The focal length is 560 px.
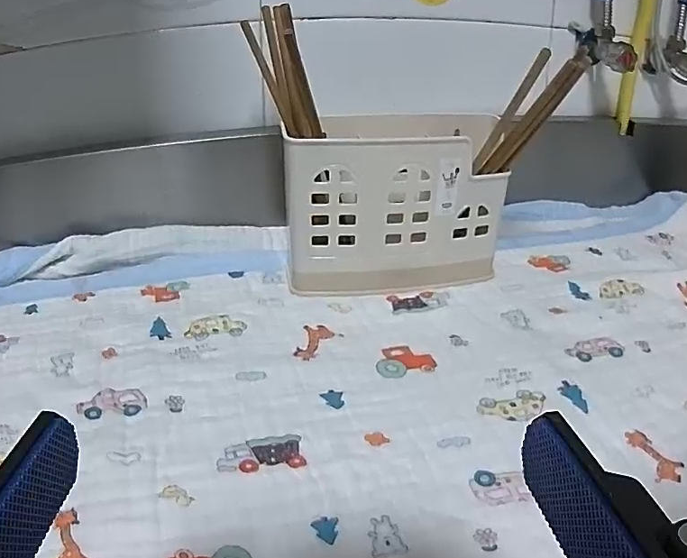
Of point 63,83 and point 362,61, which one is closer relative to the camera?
point 63,83

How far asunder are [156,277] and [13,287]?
15.0 centimetres

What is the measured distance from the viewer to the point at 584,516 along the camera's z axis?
0.085 metres

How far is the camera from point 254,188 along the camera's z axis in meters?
0.540

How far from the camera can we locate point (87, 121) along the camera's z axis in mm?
486

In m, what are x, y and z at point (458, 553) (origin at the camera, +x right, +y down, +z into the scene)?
(0.065, 0.151, 0.275)

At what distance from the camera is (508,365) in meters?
0.408

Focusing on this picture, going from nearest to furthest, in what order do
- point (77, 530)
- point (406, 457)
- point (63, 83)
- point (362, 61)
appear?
point (77, 530) → point (406, 457) → point (63, 83) → point (362, 61)

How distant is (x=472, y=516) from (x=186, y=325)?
0.886ft

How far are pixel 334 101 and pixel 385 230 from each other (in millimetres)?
169

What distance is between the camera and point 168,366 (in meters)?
0.397

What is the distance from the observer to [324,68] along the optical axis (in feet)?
1.727

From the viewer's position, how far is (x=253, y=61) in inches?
19.86

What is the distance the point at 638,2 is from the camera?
0.564 m

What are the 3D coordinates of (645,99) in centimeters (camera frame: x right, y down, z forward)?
(41.4, -23.7, 64.5)

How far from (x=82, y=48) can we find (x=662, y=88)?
716 millimetres

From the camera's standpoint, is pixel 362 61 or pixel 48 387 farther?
pixel 362 61

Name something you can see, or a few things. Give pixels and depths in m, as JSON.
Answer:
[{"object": "cream utensil holder", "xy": [391, 210], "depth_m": 0.453}, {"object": "printed cloth", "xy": [340, 489], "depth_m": 0.313}]
